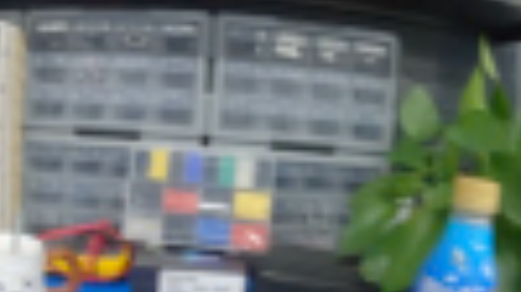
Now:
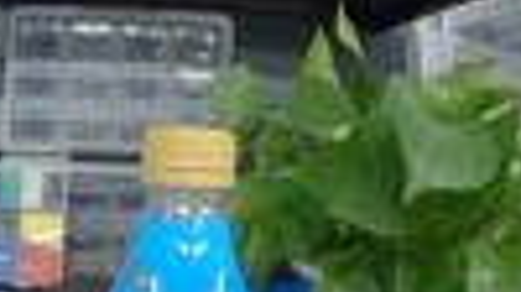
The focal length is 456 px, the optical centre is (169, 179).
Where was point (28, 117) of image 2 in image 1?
[236, 110]
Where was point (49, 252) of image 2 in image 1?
[259, 225]
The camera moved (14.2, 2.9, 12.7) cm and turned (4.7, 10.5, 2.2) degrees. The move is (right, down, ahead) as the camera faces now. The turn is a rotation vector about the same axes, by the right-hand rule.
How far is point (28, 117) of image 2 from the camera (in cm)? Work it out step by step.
In image 1: (236, 110)
Lens distortion: too large to triangulate
Depth ≈ 53.3 cm
